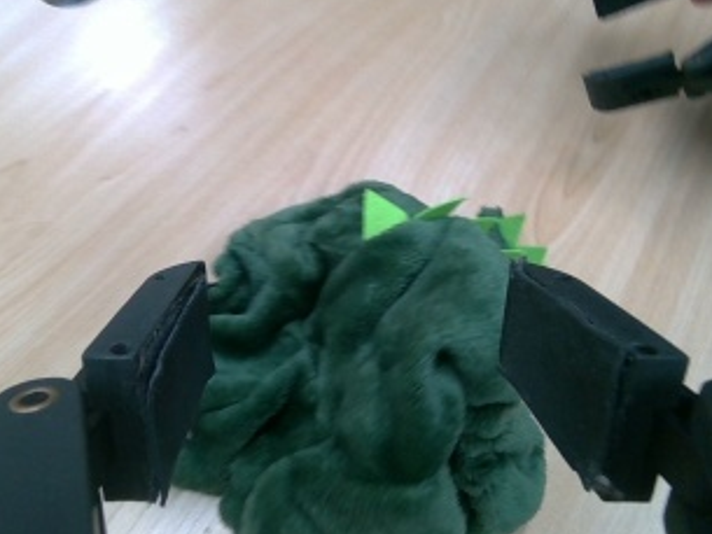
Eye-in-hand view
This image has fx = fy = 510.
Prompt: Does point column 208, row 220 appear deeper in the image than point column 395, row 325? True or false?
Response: true

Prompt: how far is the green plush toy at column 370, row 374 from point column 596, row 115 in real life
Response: As the crow flies, point column 596, row 115 to the green plush toy at column 370, row 374 is 25.8 cm.

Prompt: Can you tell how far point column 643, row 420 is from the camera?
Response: Looking through the camera, point column 643, row 420 is about 7.4 cm away.

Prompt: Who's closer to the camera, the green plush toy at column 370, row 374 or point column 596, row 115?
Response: Of the green plush toy at column 370, row 374 and point column 596, row 115, the shallower in depth is the green plush toy at column 370, row 374.

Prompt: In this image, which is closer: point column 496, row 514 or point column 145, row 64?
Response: Comparing point column 496, row 514 with point column 145, row 64, the nearer to the camera is point column 496, row 514.

